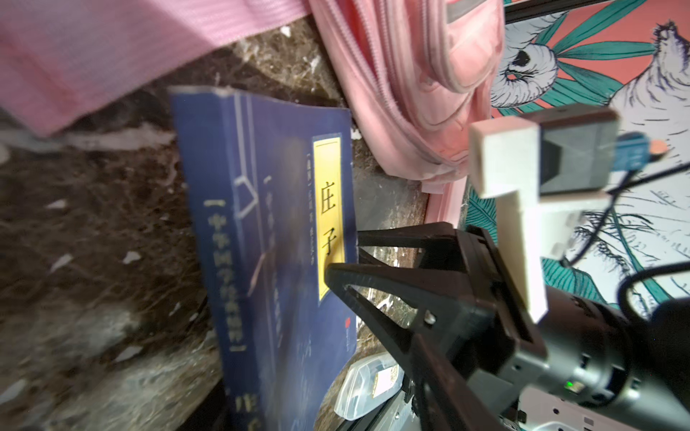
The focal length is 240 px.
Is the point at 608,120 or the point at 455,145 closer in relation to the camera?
the point at 608,120

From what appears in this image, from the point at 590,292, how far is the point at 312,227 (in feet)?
2.42

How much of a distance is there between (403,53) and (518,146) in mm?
79

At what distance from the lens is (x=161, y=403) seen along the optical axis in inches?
3.92

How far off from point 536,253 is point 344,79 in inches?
5.09

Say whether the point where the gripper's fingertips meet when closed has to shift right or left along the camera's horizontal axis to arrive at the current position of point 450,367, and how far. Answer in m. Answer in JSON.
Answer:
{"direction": "right", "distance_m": 0.034}

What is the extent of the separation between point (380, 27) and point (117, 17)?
112 millimetres

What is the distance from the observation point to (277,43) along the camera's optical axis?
119 mm

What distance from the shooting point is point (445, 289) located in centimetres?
12.1

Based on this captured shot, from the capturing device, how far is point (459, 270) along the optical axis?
143mm

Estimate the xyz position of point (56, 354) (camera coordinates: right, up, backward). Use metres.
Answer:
(-0.086, -0.042, -0.073)

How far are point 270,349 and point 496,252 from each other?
0.15m

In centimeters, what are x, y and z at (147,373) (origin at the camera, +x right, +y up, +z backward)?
(-7.4, -6.0, -9.4)

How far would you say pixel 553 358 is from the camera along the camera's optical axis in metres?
0.13

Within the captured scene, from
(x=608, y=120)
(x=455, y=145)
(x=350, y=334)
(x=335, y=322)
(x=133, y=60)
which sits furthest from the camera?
(x=455, y=145)

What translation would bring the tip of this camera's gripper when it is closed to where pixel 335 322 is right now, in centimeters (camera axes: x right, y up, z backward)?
(-0.1, -1.9, -6.4)

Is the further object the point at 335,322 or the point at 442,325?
the point at 335,322

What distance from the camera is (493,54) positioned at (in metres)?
0.24

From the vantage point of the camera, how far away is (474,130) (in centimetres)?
11.3

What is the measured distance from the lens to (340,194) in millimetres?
152

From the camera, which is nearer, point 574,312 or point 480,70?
point 574,312

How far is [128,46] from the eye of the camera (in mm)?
69

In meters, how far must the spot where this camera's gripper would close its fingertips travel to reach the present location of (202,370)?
0.07

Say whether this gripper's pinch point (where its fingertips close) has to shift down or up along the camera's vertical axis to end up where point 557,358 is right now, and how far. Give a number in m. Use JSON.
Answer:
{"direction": "down", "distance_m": 0.023}

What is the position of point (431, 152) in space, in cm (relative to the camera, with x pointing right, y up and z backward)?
(6.4, 3.6, -16.7)

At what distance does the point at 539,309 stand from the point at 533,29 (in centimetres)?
82.2

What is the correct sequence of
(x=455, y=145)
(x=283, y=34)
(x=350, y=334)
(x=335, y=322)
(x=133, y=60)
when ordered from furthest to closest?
(x=455, y=145) → (x=350, y=334) → (x=335, y=322) → (x=283, y=34) → (x=133, y=60)
